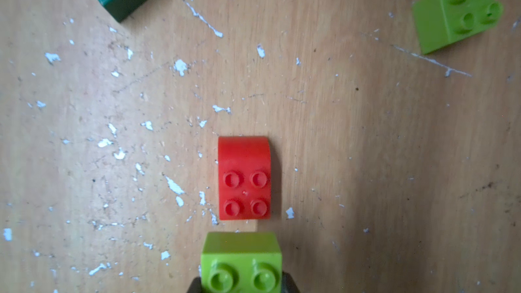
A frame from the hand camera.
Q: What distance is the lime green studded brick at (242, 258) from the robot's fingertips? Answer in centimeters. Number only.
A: 2.1
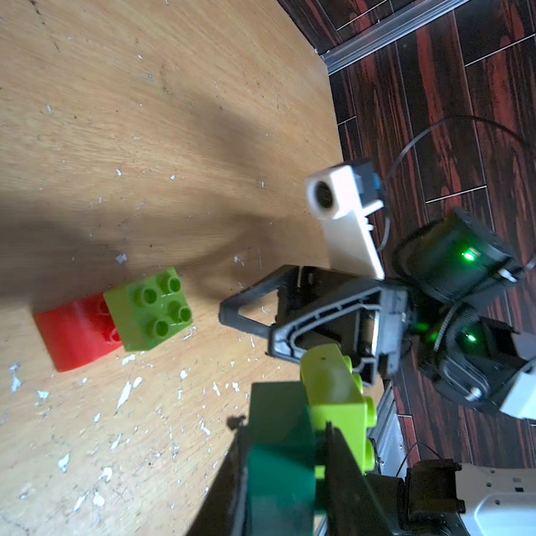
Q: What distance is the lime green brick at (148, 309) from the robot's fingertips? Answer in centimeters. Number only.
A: 9.4
